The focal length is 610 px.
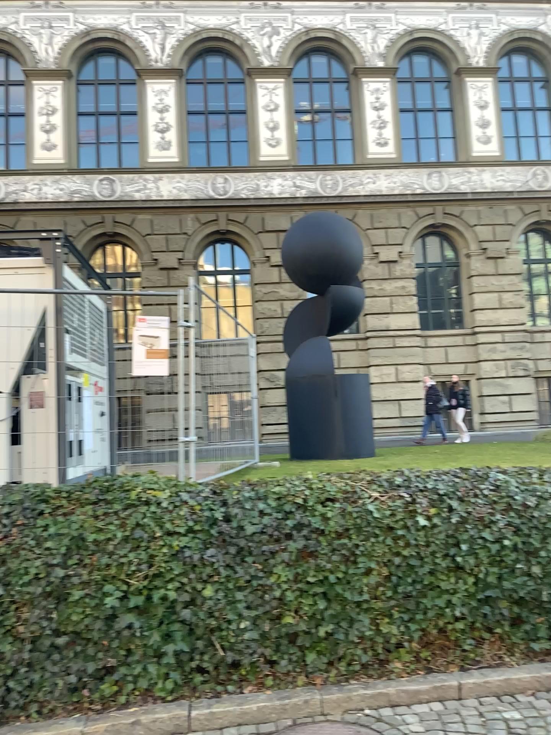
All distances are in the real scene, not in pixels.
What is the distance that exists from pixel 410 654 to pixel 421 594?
1.25 feet

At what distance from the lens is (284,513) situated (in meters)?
3.94

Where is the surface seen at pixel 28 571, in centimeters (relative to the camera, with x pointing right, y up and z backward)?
(-148, -128, -367)

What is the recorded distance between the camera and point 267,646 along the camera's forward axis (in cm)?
377

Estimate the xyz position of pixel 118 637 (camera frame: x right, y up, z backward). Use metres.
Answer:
(-0.95, -1.68, -3.69)

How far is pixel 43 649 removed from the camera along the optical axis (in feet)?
11.9

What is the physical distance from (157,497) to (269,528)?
0.76m

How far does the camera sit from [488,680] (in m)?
3.63

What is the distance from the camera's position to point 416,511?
13.0ft

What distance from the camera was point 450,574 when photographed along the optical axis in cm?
390

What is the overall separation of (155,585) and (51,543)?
0.69m

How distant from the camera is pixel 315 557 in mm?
3844

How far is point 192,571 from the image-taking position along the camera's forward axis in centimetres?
377

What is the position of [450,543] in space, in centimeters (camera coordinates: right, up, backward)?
(114, -118, -394)

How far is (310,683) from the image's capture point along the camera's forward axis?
3676 mm
